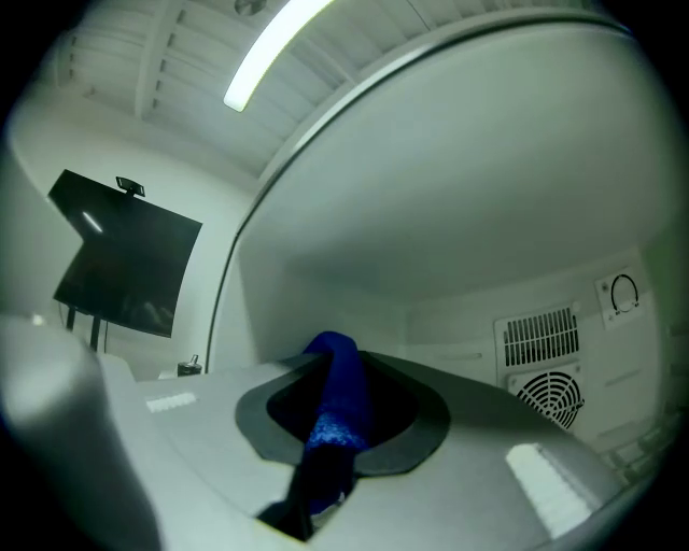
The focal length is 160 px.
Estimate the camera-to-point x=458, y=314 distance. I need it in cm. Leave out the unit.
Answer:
16.9
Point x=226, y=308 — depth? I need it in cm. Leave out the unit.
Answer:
8.0
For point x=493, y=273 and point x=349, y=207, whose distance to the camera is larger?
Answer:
point x=493, y=273
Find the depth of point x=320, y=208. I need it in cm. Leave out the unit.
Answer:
6.5
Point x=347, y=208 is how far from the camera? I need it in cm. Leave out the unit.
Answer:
6.5
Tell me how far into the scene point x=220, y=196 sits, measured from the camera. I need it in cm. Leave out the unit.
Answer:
132.7
